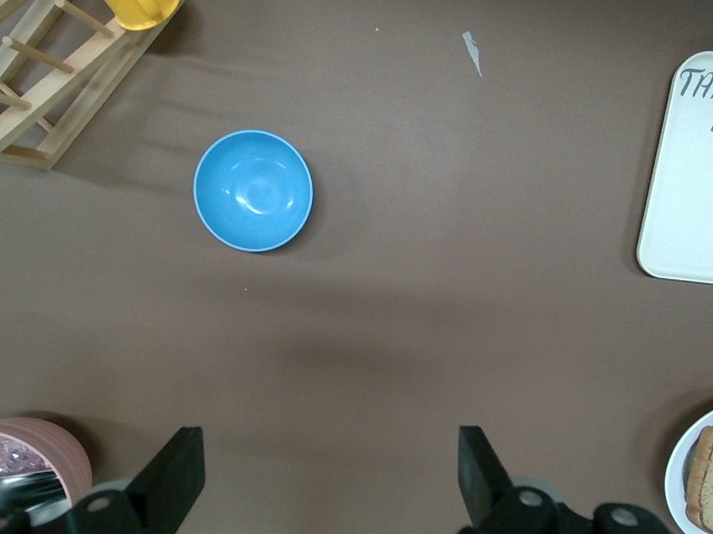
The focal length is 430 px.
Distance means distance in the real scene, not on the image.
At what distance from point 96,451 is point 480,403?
1.724 feet

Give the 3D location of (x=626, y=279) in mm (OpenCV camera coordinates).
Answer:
(333, 10, 535)

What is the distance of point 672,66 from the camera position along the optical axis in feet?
1.64

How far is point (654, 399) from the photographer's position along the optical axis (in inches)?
21.94

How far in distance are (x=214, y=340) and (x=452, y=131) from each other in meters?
0.40

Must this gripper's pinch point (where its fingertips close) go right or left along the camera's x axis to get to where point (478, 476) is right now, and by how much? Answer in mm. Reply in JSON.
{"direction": "right", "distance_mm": 44}

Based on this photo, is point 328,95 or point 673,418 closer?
point 328,95

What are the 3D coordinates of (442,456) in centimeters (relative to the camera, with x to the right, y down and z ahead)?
(11.1, 24.8, 57.5)

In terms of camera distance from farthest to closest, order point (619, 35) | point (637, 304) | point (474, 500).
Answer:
point (637, 304) > point (619, 35) > point (474, 500)

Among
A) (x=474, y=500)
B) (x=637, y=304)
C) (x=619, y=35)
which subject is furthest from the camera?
(x=637, y=304)

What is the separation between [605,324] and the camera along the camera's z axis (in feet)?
1.78

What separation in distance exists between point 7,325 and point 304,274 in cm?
40.1

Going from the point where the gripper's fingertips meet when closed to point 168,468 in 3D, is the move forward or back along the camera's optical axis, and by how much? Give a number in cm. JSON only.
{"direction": "back", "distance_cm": 4.1}

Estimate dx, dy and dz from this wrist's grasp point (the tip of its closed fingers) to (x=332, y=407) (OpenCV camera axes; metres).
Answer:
(-0.026, 0.117, 0.404)

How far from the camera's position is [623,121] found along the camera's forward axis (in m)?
0.51

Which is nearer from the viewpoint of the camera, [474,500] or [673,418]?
[474,500]

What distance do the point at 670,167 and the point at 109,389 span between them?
0.76 metres

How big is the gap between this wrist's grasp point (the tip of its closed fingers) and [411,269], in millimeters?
389

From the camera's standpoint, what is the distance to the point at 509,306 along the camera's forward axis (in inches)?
21.40

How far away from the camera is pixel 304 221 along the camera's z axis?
0.49 metres

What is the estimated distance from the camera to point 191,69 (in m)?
0.51

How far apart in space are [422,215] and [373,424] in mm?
281

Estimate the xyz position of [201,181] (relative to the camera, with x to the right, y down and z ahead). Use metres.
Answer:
(-0.180, -0.102, 0.487)

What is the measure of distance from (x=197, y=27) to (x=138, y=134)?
145mm

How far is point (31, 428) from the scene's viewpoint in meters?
0.53

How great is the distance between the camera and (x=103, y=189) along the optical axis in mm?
534

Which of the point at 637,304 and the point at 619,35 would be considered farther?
the point at 637,304
